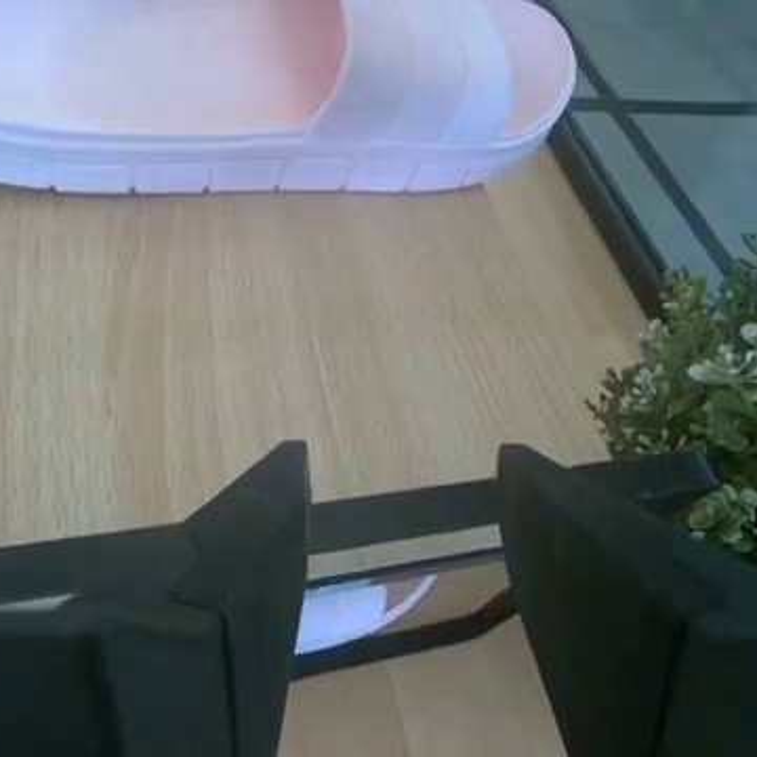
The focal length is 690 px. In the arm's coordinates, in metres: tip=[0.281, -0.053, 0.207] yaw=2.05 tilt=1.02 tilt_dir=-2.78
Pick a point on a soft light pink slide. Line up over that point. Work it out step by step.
Soft light pink slide: at (76, 95)
Where the gripper would land: (316, 634)
Offset right in the image ≈ -0.088 m
Offset up in the image ≈ 0.152 m
Image right, in the arm's axes = (cos(yaw), sin(yaw)) = (cos(2.05), sin(2.05)) = (-0.461, 0.887)
Image up, in the arm's axes = (-sin(yaw), cos(yaw)) = (-0.887, -0.461)
Move = offset right × image right + offset up × image up = -0.088 × (-0.461, 0.887) + 0.152 × (-0.887, -0.461) = (-0.094, -0.148) m
New position = tip + move = (0.281, -0.053) + (-0.094, -0.148) = (0.187, -0.201) m
Length of the move = √((-0.094)² + (-0.148)²) = 0.175 m
Lined up already (within 0.02 m)? 0.175 ≥ 0.02, so no
